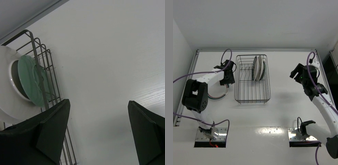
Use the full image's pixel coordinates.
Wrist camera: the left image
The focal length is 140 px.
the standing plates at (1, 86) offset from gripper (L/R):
Left by 20.7 centimetres.
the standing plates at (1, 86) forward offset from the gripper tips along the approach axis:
10.5 centimetres.
